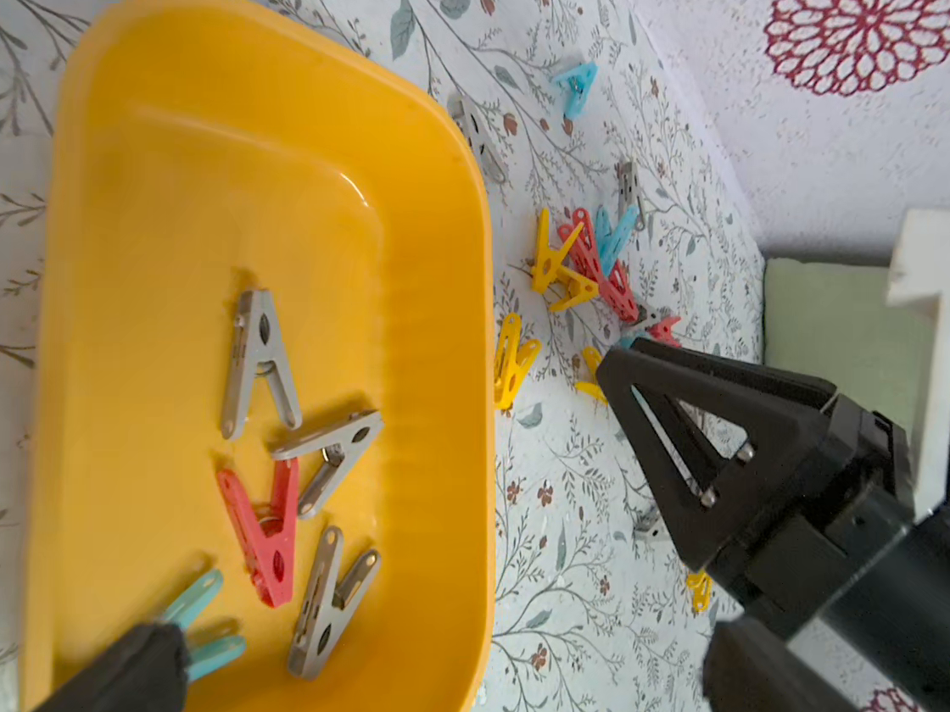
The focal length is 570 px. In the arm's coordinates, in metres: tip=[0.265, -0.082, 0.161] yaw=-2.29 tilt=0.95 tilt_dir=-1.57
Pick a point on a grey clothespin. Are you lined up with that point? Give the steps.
Grey clothespin: at (259, 344)
Going straight down, the gripper lands at: (150, 520)
Error right in the image ≈ 0.035 m
Error up in the image ≈ 0.059 m
Image right, in the arm's axes = (cos(yaw), sin(yaw)) = (cos(-2.29), sin(-2.29)) = (-0.659, -0.752)
Image up, in the arm's axes = (-sin(yaw), cos(yaw)) = (0.752, -0.659)
Move = error right · image right + error up · image up = 0.035 · (-0.659, -0.752) + 0.059 · (0.752, -0.659) = (0.021, -0.065) m
Target = tip + move = (0.265, -0.082) + (0.021, -0.065) = (0.286, -0.147) m
Distance to move = √(0.021² + (-0.065)²) = 0.068 m
Lined up (within 0.02 m)? 0.068 ≥ 0.02, so no
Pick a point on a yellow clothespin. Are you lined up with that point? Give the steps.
Yellow clothespin: at (513, 358)
Going straight down, the gripper lands at: (150, 520)
Error right in the image ≈ 0.206 m
Error up in the image ≈ 0.059 m
Image right, in the arm's axes = (cos(yaw), sin(yaw)) = (cos(-2.29), sin(-2.29)) = (-0.659, -0.752)
Image up, in the arm's axes = (-sin(yaw), cos(yaw)) = (0.752, -0.659)
Move = error right · image right + error up · image up = 0.206 · (-0.659, -0.752) + 0.059 · (0.752, -0.659) = (-0.091, -0.194) m
Target = tip + move = (0.265, -0.082) + (-0.091, -0.194) = (0.174, -0.276) m
Distance to move = √((-0.091)² + (-0.194)²) = 0.214 m
Lined up (within 0.02 m)? 0.214 ≥ 0.02, so no
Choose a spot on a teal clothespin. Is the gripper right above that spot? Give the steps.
Teal clothespin: at (576, 79)
Going straight down, the gripper lands at: (150, 520)
Error right in the image ≈ 0.292 m
Error up in the image ≈ 0.265 m
Image right, in the arm's axes = (cos(yaw), sin(yaw)) = (cos(-2.29), sin(-2.29)) = (-0.659, -0.752)
Image up, in the arm's axes = (-sin(yaw), cos(yaw)) = (0.752, -0.659)
Move = error right · image right + error up · image up = 0.292 · (-0.659, -0.752) + 0.265 · (0.752, -0.659) = (0.007, -0.394) m
Target = tip + move = (0.265, -0.082) + (0.007, -0.394) = (0.272, -0.476) m
Distance to move = √(0.007² + (-0.394)²) = 0.394 m
Lined up (within 0.02 m)? 0.394 ≥ 0.02, so no
